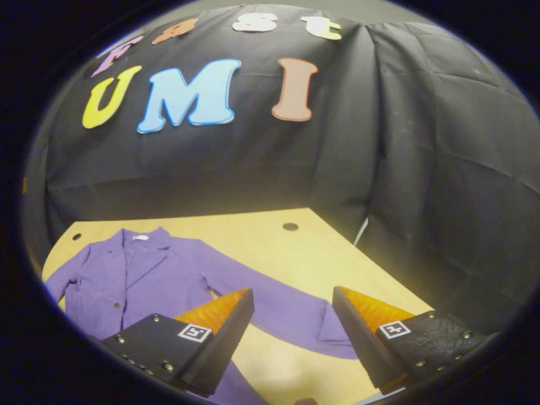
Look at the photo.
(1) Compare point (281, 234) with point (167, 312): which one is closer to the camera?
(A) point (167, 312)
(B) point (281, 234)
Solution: (A) point (167, 312)
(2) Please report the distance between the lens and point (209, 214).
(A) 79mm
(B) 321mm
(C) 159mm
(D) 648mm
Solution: (D) 648mm
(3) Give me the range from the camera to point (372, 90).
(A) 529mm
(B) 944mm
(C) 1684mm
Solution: (A) 529mm
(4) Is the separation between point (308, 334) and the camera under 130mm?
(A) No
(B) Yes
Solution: (A) No
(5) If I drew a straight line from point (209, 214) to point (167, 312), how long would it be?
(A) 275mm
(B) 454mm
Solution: (B) 454mm
